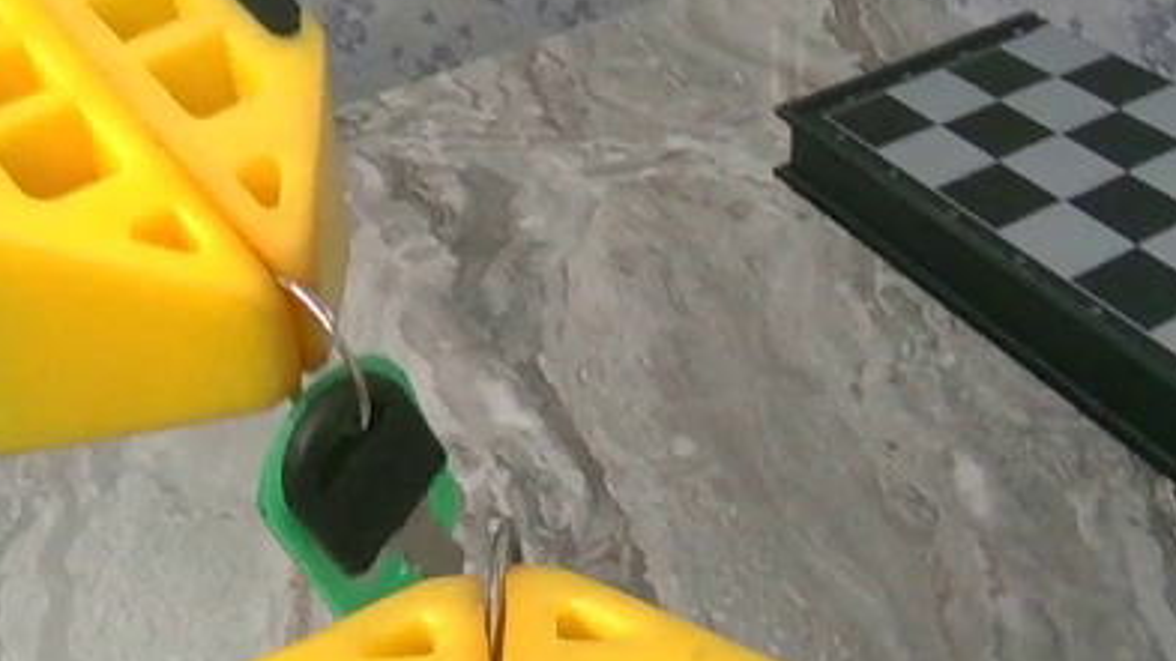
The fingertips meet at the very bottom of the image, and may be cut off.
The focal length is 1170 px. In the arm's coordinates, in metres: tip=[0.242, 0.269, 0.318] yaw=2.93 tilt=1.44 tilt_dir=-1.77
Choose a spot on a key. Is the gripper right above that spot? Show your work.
Key: at (360, 497)
Where the gripper would land: below the picture
Gap right in the picture: about -0.014 m
Gap up in the picture: about 0.025 m
Picture right, in the arm's axes = (cos(yaw), sin(yaw)) = (cos(2.93), sin(2.93)) = (-0.978, 0.210)
Picture up, in the arm's axes = (-sin(yaw), cos(yaw)) = (-0.210, -0.978)
Move = gap right * picture right + gap up * picture up = -0.014 * (-0.978, 0.210) + 0.025 * (-0.210, -0.978) = (0.008, -0.027) m
Target = tip + move = (0.242, 0.269) + (0.008, -0.027) = (0.250, 0.242) m
Length of the move = sqrt(0.008^2 + (-0.027)^2) = 0.028 m
Lined up (within 0.02 m)? 0.028 >= 0.02, so no
